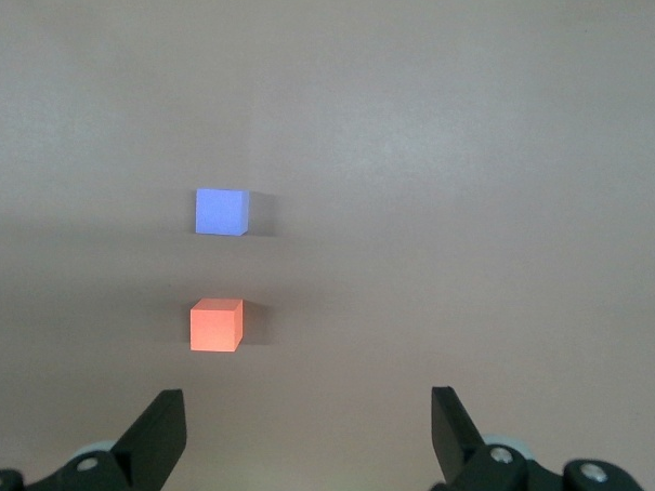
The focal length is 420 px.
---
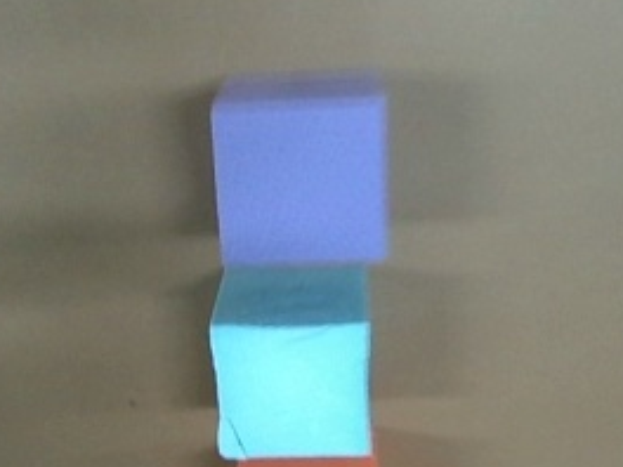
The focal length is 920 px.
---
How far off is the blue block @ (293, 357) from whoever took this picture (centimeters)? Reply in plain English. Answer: Roughly 34.9 cm from the viewpoint.
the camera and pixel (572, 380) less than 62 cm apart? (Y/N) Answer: Y
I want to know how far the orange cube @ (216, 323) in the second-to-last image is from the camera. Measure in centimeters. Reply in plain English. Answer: Roughly 58.9 cm.
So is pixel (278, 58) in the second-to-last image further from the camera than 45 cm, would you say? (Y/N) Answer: Y
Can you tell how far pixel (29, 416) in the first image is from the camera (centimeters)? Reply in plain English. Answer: It's 67.3 cm away.
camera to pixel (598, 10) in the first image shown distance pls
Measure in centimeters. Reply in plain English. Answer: 57.3 cm, roughly.
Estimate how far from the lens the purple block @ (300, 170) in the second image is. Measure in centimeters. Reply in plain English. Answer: The purple block @ (300, 170) in the second image sits about 32.1 cm away.
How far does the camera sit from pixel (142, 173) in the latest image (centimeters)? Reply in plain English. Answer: Its depth is about 38.2 cm.
